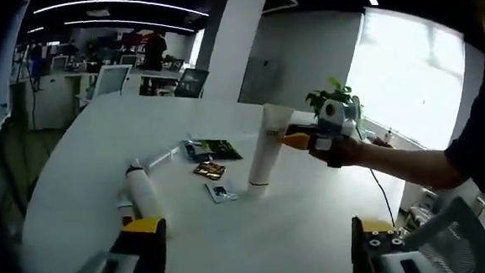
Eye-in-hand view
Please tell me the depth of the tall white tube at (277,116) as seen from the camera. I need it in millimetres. The tall white tube at (277,116) appears at a camera distance of 297 millimetres.
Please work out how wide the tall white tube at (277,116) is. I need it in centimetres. Measured across, the tall white tube at (277,116) comes to 4.3 centimetres.
